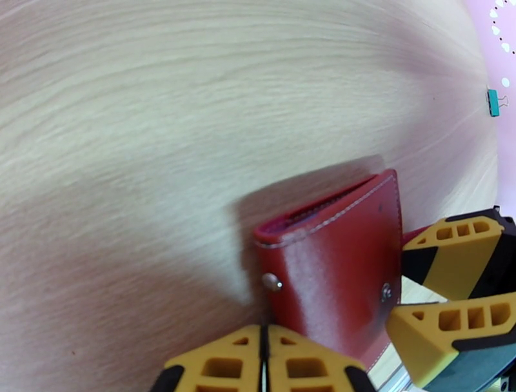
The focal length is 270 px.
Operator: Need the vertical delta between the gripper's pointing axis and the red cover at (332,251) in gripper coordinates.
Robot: Up by 31 millimeters.
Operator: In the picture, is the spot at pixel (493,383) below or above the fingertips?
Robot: Below.
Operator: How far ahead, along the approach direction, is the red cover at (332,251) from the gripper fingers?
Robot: 10 millimeters.
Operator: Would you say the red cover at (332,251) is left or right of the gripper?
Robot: Right.
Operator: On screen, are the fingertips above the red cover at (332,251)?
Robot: No.
